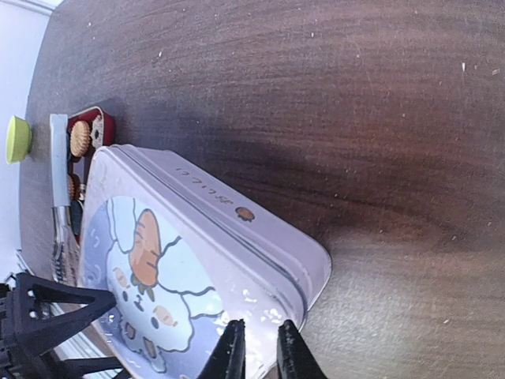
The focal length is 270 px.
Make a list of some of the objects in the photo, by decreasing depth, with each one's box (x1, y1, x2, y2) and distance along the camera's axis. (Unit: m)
1. round brown cookie: [68, 175, 75, 201]; 0.319 m
2. round brown cookie: [69, 174, 80, 200]; 0.318 m
3. round brown cookie: [70, 121, 91, 157]; 0.292 m

